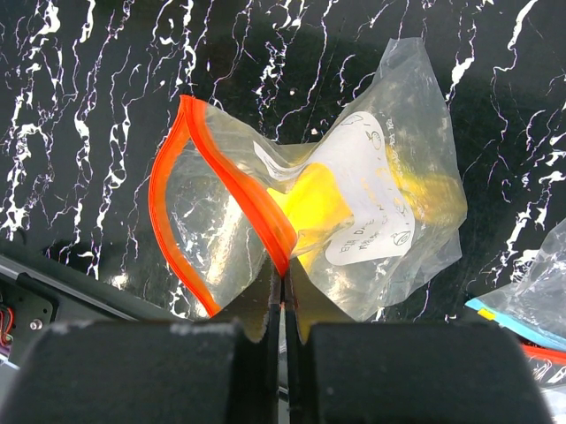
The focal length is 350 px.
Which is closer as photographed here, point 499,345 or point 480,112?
point 499,345

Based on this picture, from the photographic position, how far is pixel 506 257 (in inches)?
13.40

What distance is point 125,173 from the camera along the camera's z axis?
0.419m

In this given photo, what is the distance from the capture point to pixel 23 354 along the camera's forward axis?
46.3 cm

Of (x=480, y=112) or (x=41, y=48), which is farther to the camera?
(x=41, y=48)

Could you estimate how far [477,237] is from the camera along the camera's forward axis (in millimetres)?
345

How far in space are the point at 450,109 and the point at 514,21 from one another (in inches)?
3.81

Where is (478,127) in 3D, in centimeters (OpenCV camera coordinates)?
(18.9, -8.7, 33.8)

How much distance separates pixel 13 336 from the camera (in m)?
0.462

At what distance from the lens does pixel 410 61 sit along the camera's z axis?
0.346 m

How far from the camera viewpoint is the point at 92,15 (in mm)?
414

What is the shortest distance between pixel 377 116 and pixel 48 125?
15.98 inches

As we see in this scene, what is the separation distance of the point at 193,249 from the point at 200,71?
20.5cm

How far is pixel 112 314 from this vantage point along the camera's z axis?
0.437 meters

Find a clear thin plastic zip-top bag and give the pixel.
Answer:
(411, 115)

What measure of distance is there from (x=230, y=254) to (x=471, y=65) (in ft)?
1.052

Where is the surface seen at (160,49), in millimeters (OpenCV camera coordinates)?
(-147, -194, 400)

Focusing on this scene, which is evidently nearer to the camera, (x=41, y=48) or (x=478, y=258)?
(x=478, y=258)
